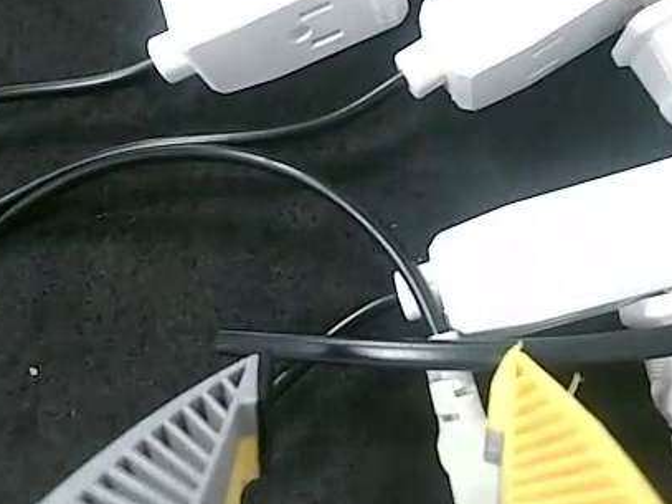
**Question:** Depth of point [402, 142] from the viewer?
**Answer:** 16 centimetres.

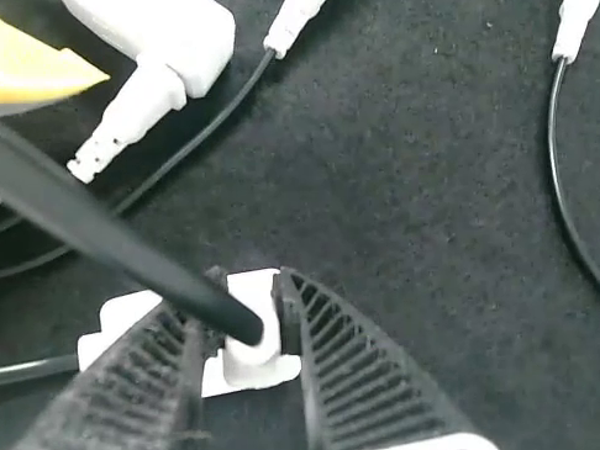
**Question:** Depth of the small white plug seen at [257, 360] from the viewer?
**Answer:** 12 centimetres.

